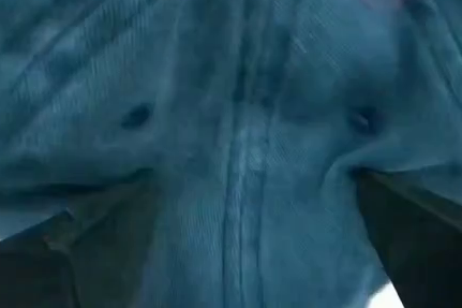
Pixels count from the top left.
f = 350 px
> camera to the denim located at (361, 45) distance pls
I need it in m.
0.094 meters.
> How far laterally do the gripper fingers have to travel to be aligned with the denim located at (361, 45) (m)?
Right: 0.027 meters.
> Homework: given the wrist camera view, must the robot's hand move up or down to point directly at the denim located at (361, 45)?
Up.
